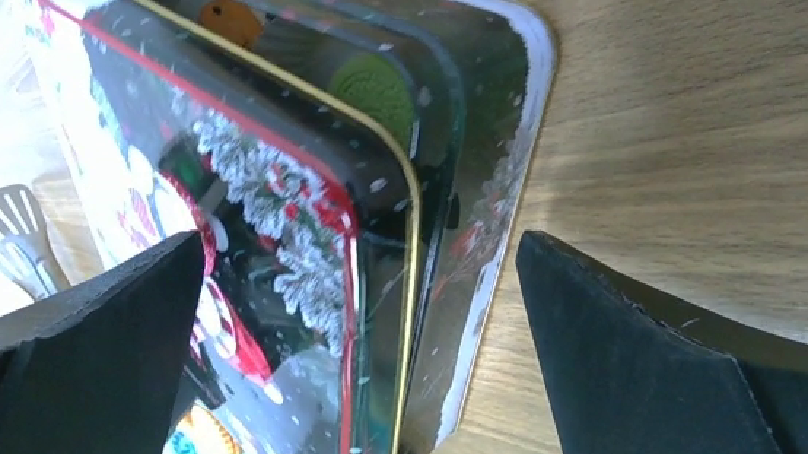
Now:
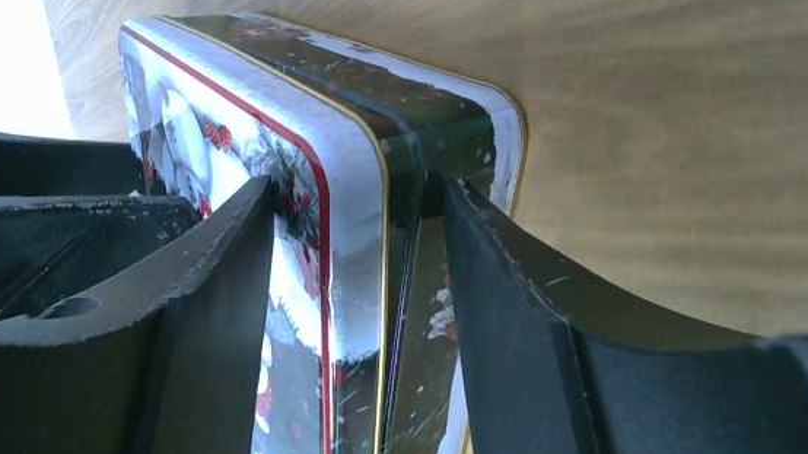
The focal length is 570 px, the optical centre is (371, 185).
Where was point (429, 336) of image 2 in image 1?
[285, 314]
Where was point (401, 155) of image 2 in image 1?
moved
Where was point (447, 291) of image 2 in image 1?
hidden
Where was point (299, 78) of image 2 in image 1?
moved
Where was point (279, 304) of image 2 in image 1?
hidden
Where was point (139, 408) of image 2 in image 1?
on the gripper
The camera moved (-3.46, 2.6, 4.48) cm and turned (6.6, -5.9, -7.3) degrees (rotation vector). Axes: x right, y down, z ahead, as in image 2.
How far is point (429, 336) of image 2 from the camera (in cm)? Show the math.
Match in image 1: (285, 314)
Lens distortion: small
Without the rotation = (285, 314) rotated by (-6.6, 5.9, 7.3) degrees = (322, 374)
Parallax in x = 322 - 429 = -107 px
Pixels from centre = 322 - 371 = -49 px
Depth = (focal length × move right - pixels from centre × move ahead) / parallax = (570 × (-3.46) - (-49) × 4.48) / (-107) = (-1972.2 - (-219.52)) / (-107) = -1752.68 / (-107) = 16.4 cm
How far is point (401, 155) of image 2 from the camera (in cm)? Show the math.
Match in image 1: it moved, so can't triangulate
Depth by eye ≈ 13.5 cm
